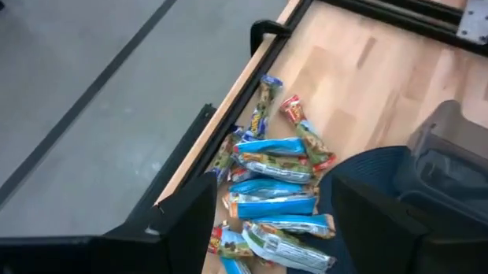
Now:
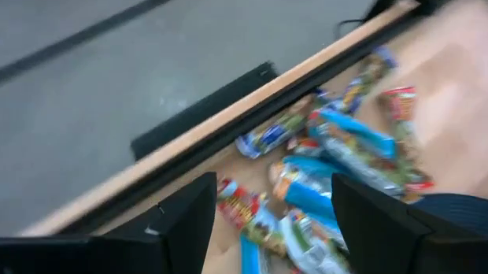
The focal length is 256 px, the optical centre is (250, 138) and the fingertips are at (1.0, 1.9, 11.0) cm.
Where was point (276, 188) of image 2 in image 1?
[230, 212]
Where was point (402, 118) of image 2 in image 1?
[297, 121]
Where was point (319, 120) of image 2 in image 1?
[239, 152]
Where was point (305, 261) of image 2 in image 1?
[266, 253]
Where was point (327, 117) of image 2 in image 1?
[241, 149]
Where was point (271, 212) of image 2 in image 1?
[234, 230]
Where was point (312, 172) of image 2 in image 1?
[248, 190]
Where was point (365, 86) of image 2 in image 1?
[262, 111]
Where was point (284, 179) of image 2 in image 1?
[232, 204]
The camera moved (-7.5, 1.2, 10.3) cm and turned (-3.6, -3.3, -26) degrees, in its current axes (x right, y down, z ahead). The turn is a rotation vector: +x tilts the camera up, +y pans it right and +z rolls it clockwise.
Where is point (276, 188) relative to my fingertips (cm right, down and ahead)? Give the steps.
Match in image 1: (230, 212)
Lens distortion: small
Without the rotation = (230, 212) rotated by (3.6, 3.3, 26) degrees = (218, 182)
Shift in x = 218 - 276 = -58 px
Pixels from centre = 218 - 250 = -32 px
Depth = (focal length * move right - pixels from centre * move ahead) / shift = (256 * (-7.5) - (-32) * 10.3) / (-58) = (-1920 - (-329.6)) / (-58) = -1590.4 / (-58) = 27.4 cm
Right of the camera = (x - centre x) * depth / focal length = (276 - 250) * 27.4 / 256 = 2.8 cm
Down from the camera = (y - centre y) * depth / focal length = (188 - 138) * 27.4 / 256 = 5.4 cm
From the fingertips = (right, down, depth) - fingertips = (2.8, 5.4, 27.4) - (1.0, 1.9, 11.0) = (1.8, 3.5, 16.4) cm
Between the fingers? no
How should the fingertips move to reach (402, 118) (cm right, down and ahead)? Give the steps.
Match in image 1: (297, 121)
Lens distortion: small
Without the rotation = (297, 121) rotated by (3.6, 3.3, 26) degrees = (318, 131)
Shift in x = 318 - 402 = -84 px
Pixels from centre = 318 - 250 = 68 px
Depth = (focal length * move right - pixels from centre * move ahead) / shift = (256 * (-7.5) - 68 * 10.3) / (-84) = (-1920 - 700.4) / (-84) = -2620.4 / (-84) = 31.2 cm
Right of the camera ~ 18.7 cm
Down from the camera ~ -2.5 cm
From the fingertips = (right, down, depth) - fingertips = (18.7, -2.5, 31.2) - (1.0, 1.9, 11.0) = (17.7, -4.4, 20.2) cm
Between the fingers? no
